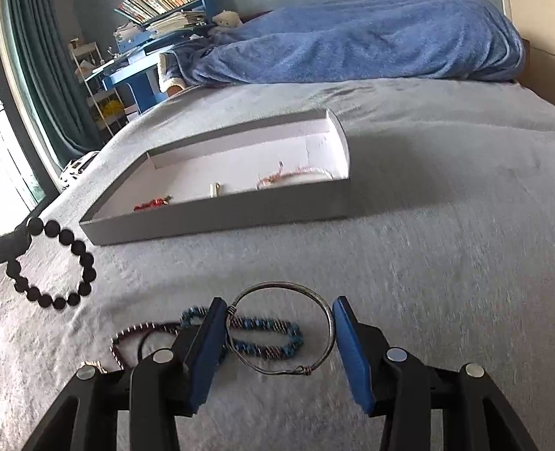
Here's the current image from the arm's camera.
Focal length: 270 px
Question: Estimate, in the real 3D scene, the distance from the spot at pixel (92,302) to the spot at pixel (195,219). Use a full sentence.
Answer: From the spot at pixel (92,302) to the spot at pixel (195,219) it is 5 in.

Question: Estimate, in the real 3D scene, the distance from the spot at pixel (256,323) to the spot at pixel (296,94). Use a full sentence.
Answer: From the spot at pixel (256,323) to the spot at pixel (296,94) it is 24 in.

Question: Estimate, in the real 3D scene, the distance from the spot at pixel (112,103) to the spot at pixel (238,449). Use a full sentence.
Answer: From the spot at pixel (112,103) to the spot at pixel (238,449) it is 96 in.

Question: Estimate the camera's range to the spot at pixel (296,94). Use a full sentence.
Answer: From the lens, the spot at pixel (296,94) is about 24 in away.

